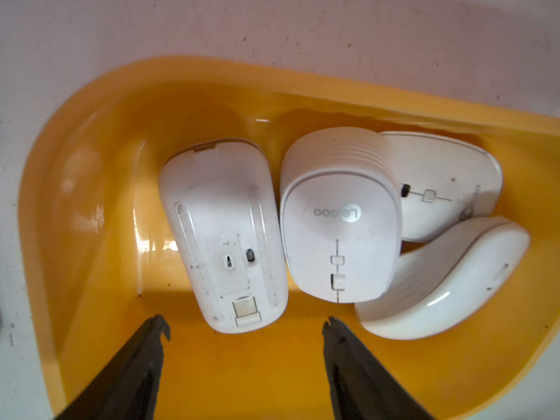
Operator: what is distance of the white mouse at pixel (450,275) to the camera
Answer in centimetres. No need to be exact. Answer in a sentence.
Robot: The distance between the lens and the white mouse at pixel (450,275) is 13 centimetres.
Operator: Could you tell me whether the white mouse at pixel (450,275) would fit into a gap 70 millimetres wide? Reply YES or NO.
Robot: YES
